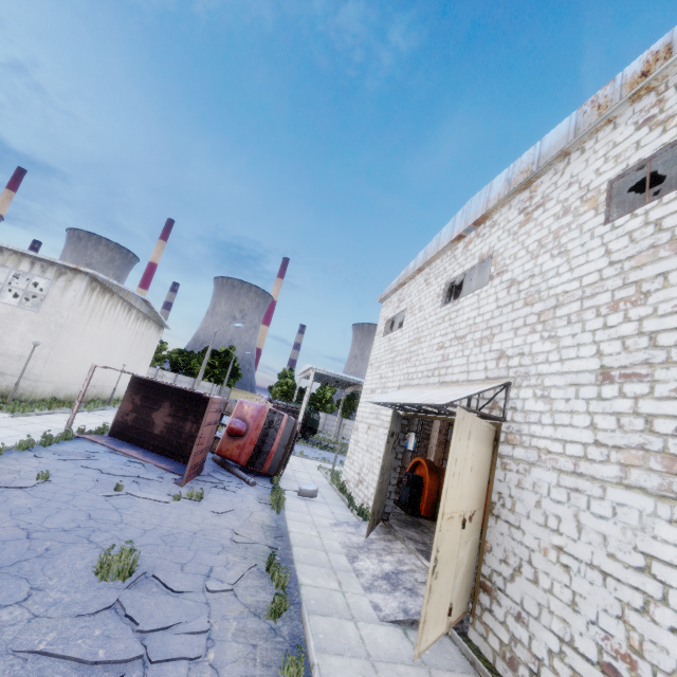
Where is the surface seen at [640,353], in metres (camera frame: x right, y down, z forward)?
(4.72, 0.24, 5.29)

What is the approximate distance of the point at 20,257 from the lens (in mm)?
19422

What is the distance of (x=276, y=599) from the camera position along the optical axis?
20.4 feet

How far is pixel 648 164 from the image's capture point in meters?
6.22

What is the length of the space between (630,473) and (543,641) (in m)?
3.10

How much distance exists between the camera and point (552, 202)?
8.34 m

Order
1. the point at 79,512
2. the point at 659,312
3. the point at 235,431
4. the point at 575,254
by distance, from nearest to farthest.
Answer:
1. the point at 659,312
2. the point at 575,254
3. the point at 79,512
4. the point at 235,431

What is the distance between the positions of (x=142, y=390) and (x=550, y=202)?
17315mm

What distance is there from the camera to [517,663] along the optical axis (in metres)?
5.73

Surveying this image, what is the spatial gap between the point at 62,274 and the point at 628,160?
25.4 meters

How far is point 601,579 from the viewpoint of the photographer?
4.89 metres

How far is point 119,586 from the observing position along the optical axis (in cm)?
554

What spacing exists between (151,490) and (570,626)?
10.8 meters

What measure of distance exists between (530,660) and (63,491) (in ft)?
35.5

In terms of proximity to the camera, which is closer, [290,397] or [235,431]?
[235,431]

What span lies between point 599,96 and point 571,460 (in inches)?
305

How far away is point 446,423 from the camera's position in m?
20.2

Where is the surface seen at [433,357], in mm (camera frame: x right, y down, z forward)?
(3404, 666, 12172)

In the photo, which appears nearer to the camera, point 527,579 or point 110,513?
point 527,579

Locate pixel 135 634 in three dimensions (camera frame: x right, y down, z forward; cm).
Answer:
(-284, 414, 474)

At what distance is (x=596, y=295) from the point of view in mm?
6371

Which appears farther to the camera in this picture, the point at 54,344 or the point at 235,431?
the point at 54,344

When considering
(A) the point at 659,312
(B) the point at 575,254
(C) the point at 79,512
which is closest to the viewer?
(A) the point at 659,312
